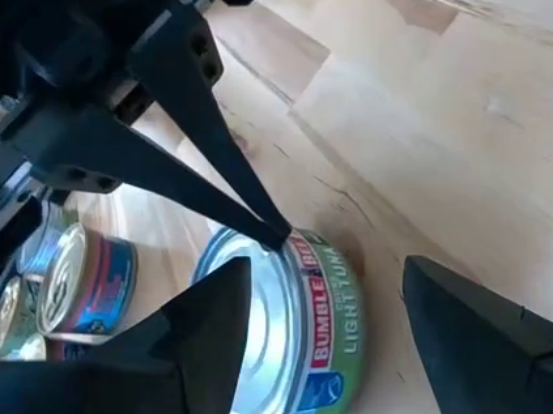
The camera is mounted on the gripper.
The point at column 28, row 20 is how far from the camera (inches)? Just the number. Answer: 5.0
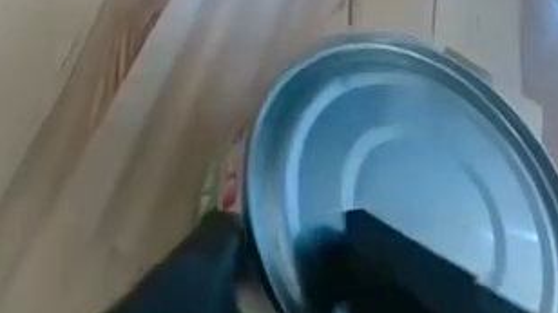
The point at column 102, row 261 is how far from the camera (inches)? Just the number. Answer: 4.8
